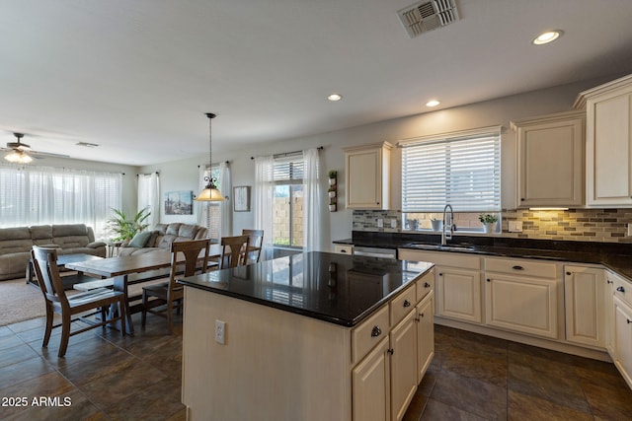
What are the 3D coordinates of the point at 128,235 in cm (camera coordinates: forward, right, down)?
(725, -484, 64)

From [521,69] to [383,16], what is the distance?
1582 millimetres

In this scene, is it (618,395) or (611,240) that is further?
(611,240)

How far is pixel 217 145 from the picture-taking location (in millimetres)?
5508

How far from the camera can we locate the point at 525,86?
2.89 meters

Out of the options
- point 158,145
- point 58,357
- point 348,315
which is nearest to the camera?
point 348,315

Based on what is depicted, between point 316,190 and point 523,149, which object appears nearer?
point 523,149

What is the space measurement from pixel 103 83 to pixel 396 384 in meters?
3.63

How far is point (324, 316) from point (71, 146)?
6752mm

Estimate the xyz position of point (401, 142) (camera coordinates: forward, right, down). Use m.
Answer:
(3.82, 1.16, -0.93)

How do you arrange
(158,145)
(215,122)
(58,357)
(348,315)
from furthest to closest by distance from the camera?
(158,145) > (215,122) > (58,357) > (348,315)

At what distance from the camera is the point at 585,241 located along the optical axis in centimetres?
279

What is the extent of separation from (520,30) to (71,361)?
442 centimetres

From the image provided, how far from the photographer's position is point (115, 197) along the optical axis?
7.58m

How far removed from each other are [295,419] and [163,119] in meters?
4.08

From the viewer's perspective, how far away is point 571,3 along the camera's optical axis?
1745 mm

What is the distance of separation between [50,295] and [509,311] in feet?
14.3

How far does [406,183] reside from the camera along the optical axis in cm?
387

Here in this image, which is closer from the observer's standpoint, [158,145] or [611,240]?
[611,240]

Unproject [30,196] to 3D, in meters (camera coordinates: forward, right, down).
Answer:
(6.19, -6.31, -0.31)

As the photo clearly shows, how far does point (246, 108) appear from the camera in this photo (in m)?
3.53

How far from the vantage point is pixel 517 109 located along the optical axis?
122 inches

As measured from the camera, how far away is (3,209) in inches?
230
